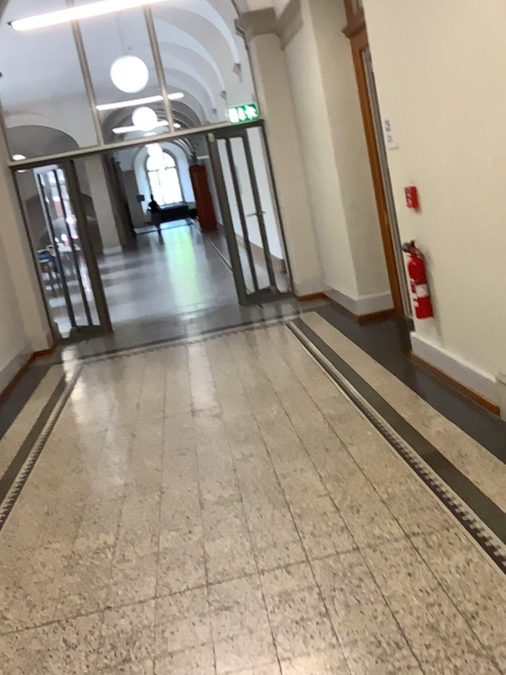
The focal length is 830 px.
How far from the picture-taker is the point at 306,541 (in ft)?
11.3

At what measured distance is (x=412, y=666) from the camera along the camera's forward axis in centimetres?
249

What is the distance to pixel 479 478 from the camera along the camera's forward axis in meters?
3.72

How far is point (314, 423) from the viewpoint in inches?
196

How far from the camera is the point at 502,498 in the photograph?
3473mm

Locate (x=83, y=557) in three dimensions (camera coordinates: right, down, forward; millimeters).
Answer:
(-750, 969, 3734)

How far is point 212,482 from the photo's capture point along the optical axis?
433cm

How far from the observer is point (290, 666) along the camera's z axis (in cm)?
261

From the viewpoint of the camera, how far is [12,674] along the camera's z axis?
2.89 metres

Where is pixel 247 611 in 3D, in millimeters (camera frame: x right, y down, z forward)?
(-18, 972, 2988)

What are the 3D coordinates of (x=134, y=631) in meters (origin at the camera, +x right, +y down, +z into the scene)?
(-0.42, 1.05, 3.01)

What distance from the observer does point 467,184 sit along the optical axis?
4291 mm
